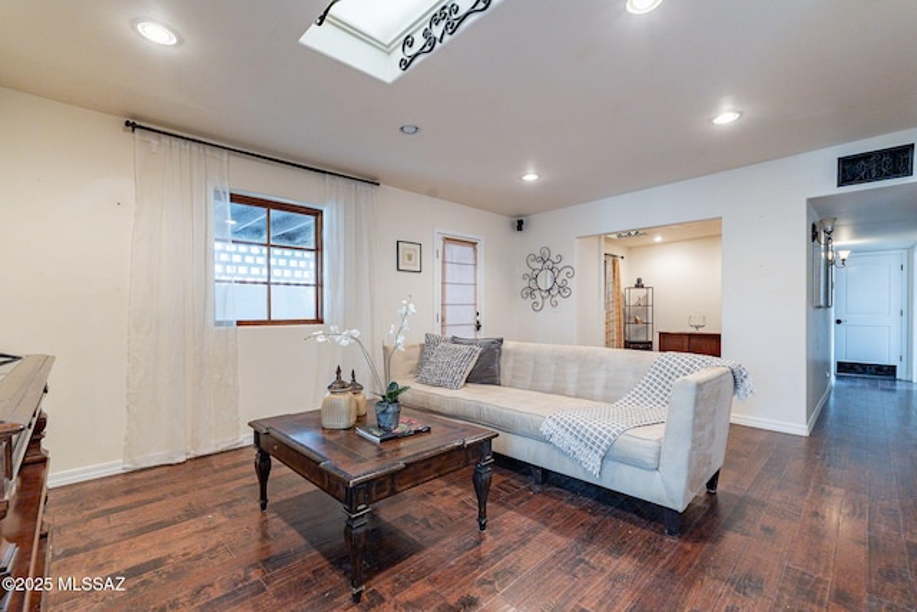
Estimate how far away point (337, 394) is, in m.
2.155
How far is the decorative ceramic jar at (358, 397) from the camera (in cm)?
228.5
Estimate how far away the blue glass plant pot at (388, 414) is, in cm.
205.7
